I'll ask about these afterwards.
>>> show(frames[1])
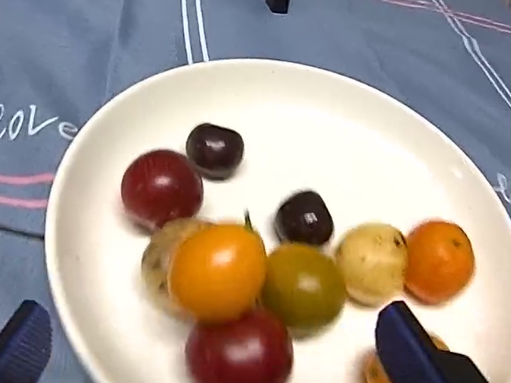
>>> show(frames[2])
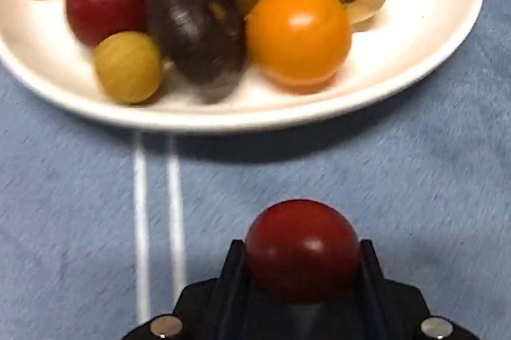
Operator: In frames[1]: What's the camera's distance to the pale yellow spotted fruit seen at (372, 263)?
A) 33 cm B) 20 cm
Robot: B)
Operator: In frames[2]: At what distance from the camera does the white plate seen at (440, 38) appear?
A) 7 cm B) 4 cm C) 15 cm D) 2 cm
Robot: C)
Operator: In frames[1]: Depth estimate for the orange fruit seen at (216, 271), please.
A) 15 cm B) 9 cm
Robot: A)
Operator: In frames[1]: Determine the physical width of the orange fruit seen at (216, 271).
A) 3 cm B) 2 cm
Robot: A)
